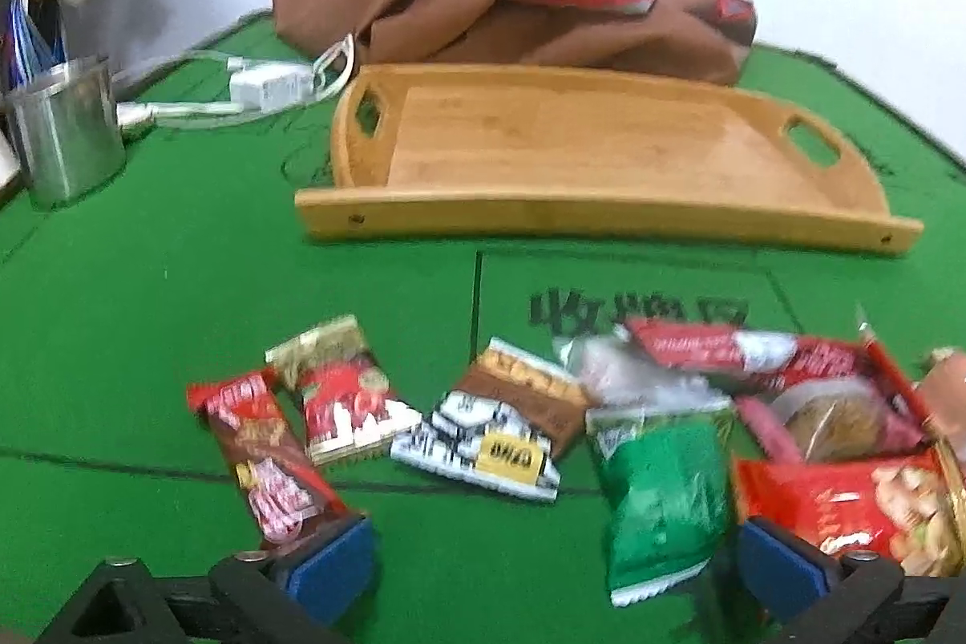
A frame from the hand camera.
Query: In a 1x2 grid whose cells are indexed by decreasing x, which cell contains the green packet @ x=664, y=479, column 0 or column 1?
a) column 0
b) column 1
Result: a)
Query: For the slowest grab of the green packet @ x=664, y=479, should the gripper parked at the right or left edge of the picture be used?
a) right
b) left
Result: b)
